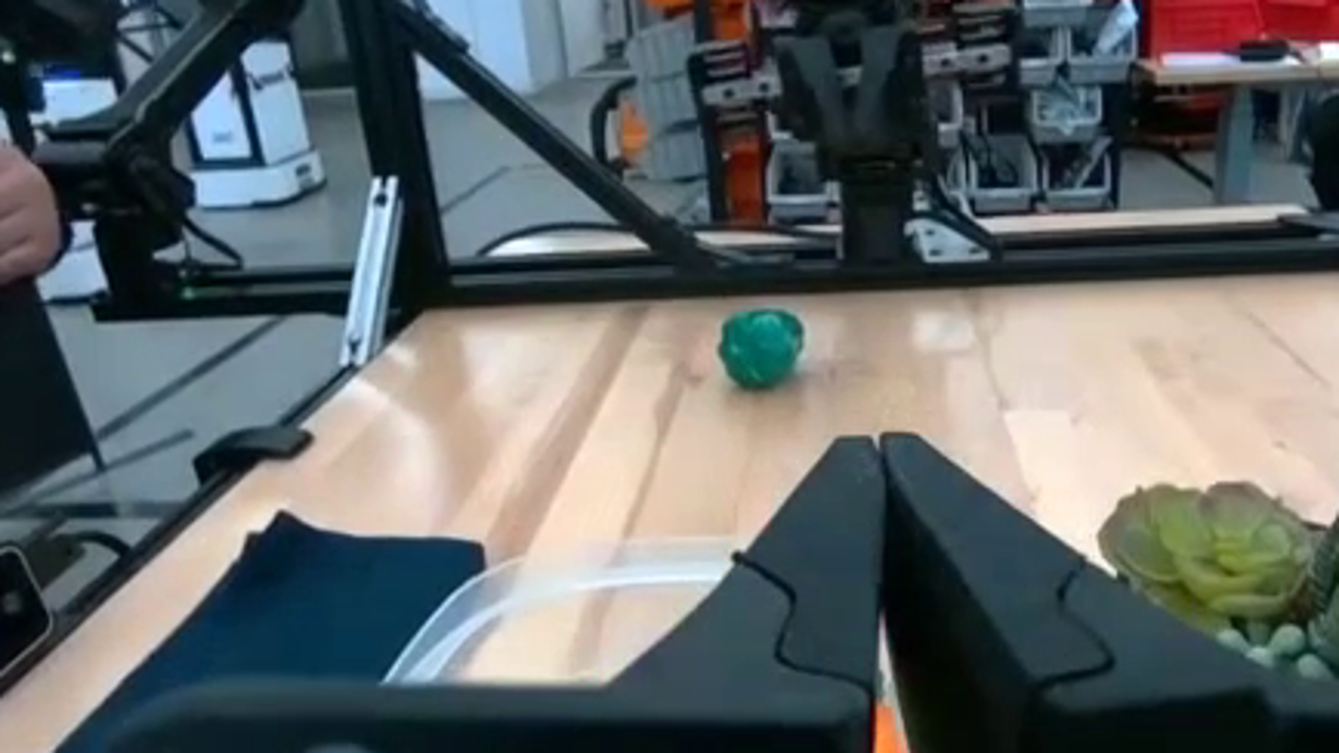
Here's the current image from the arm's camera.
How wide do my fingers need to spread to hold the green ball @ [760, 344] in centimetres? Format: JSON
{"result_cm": 4.8}
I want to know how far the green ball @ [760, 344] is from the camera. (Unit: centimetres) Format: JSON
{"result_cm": 58.8}
